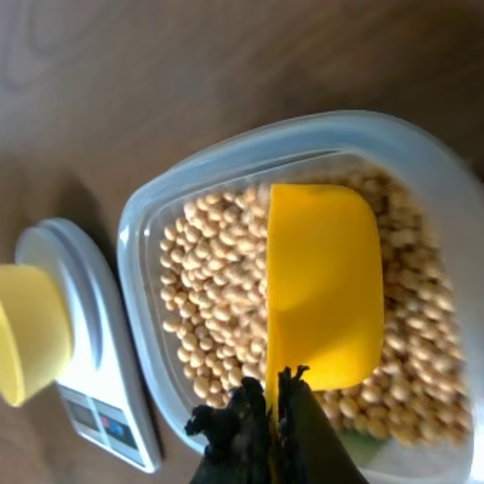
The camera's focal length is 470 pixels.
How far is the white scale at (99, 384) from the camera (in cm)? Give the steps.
True size ≈ 22.2 cm
Edge pixels: (49, 220), (129, 463)
Size in pixels = √((129 - 49)² + (463 - 220)²) = 256 px
Distance from the camera = focal length · true size / size in pixels = 470 · 22.2 / 256 = 40.8 cm
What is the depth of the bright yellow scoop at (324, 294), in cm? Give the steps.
True size ≈ 3.1 cm
Edge pixels: (268, 294), (381, 295)
Size in pixels = √((381 - 268)² + (295 - 294)²) = 113 px
Distance from the camera = focal length · true size / size in pixels = 470 · 3.1 / 113 = 12.9 cm
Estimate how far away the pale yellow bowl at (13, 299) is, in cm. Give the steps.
True size ≈ 10.1 cm
Edge pixels: (2, 265), (42, 387)
Size in pixels = √((42 - 2)² + (387 - 265)²) = 128 px
Distance from the camera = focal length · true size / size in pixels = 470 · 10.1 / 128 = 37.1 cm
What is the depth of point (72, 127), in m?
0.380
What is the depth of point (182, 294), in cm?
20.7
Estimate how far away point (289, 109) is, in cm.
21.8
